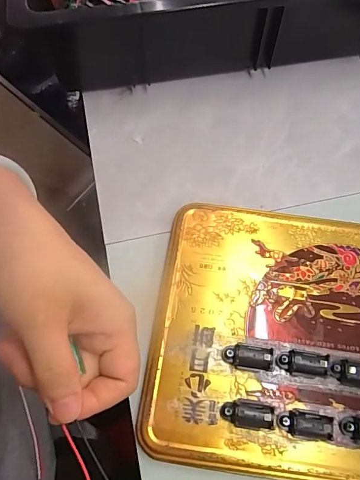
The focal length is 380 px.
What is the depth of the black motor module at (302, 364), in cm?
27.1
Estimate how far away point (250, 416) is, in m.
0.253
